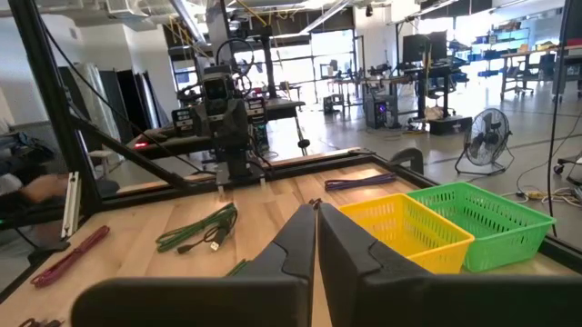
camera distance the spot at pixel (483, 54) minus the spot at pixel (444, 142): 0.73 m
est. distance the spot at pixel (483, 54) to the spot at pixel (60, 17): 6.17 m
camera depth of the spot at pixel (406, 60): 4.38 m
the spot at pixel (323, 18) distance to camera: 4.37 m
est. distance the spot at pixel (336, 135) to the spot at pixel (323, 18): 1.75 m
camera-to-spot at pixel (60, 17) distance: 3.92 m
